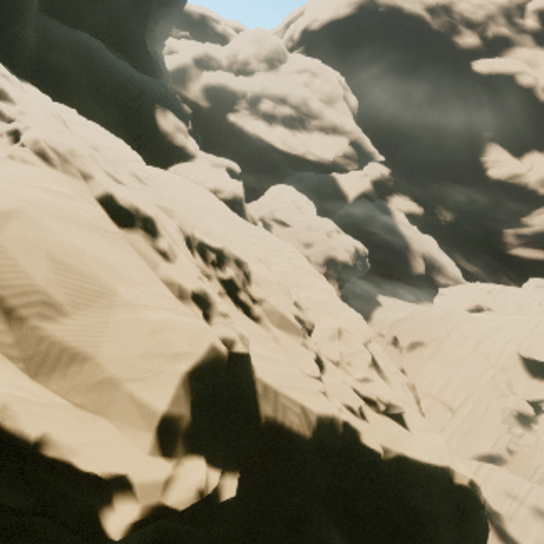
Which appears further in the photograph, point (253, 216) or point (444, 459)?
point (253, 216)

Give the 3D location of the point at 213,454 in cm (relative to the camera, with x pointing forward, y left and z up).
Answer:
(996, 116, -342)

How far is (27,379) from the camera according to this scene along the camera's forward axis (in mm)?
7536

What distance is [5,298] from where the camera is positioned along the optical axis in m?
7.92

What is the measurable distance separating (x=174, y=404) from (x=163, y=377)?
511 mm

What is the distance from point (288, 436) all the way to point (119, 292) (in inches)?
208

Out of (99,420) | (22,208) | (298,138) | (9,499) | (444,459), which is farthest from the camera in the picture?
(298,138)

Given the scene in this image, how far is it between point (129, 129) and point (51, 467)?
3740 cm

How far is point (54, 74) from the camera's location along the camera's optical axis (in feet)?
116

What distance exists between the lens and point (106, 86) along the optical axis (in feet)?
133

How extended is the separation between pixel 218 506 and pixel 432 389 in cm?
3449

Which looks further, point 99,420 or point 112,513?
point 99,420

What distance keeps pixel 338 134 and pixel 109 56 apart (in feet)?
140

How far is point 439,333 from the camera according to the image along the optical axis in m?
48.2

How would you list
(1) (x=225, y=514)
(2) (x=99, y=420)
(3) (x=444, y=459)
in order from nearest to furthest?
(2) (x=99, y=420) < (1) (x=225, y=514) < (3) (x=444, y=459)

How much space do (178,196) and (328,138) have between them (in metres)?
58.1

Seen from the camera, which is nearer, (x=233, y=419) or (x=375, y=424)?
(x=233, y=419)

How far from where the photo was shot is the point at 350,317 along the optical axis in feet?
75.2

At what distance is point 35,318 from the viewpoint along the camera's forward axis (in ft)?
26.7

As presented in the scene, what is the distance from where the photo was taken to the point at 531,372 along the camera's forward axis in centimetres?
4202

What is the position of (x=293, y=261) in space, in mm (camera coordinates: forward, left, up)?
(25528, -795, 456)

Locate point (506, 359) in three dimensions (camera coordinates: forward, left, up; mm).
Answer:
(43990, -16949, -6555)

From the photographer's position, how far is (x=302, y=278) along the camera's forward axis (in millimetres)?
23060
